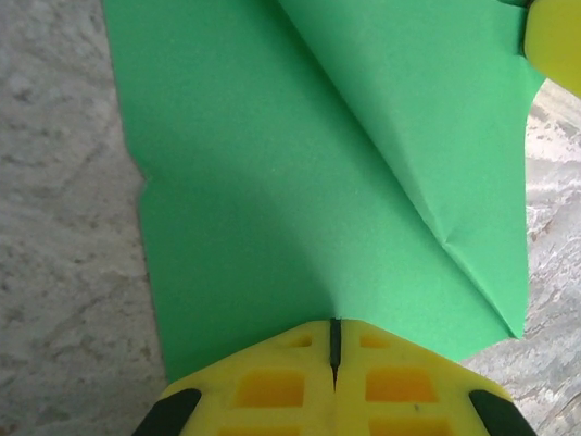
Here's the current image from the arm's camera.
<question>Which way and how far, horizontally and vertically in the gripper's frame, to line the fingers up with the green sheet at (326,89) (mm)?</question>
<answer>2 millimeters left, 54 millimeters up</answer>
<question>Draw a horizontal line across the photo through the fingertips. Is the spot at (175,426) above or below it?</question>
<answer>below</answer>
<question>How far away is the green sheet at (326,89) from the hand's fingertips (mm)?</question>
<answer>55 millimeters</answer>
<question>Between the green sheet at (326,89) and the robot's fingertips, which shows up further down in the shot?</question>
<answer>the robot's fingertips</answer>
